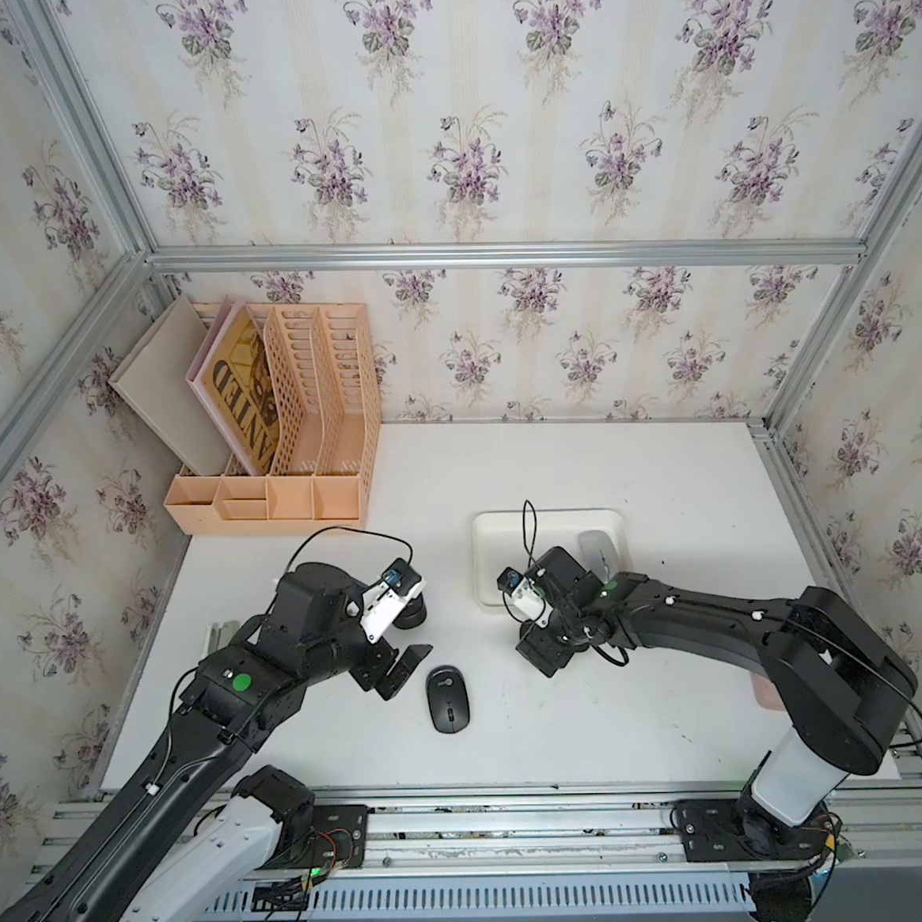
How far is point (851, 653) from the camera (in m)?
0.503
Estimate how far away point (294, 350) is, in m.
1.114
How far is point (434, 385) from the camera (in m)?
1.205
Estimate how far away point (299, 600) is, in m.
0.533
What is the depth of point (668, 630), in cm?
58.6
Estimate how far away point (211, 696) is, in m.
0.494
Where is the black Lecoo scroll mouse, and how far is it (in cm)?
(447, 688), 85.2 cm
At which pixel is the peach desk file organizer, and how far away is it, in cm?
(267, 416), 106.6 cm
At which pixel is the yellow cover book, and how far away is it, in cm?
(236, 380), 96.6 cm
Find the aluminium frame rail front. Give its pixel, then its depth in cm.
(914, 827), 76.2 cm
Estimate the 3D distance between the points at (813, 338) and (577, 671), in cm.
77.7
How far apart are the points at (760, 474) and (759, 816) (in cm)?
68.2
